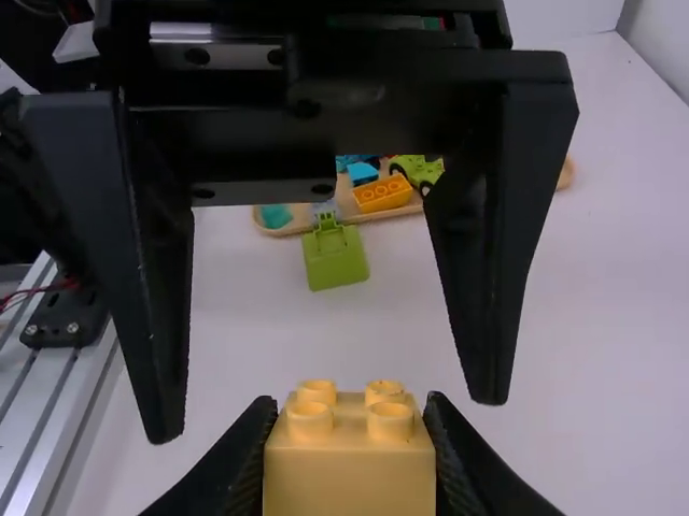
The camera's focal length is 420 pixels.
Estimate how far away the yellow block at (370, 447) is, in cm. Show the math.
Real size ≈ 3.0 cm
Edge pixels: (265, 447), (433, 447)
Apparent size = 433 - 265 = 168 px
Depth = focal length × real size / apparent size = 420 × 3.0 / 168 = 7.5 cm
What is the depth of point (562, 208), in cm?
46.3
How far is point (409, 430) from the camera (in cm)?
7.8
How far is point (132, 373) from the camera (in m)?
0.09
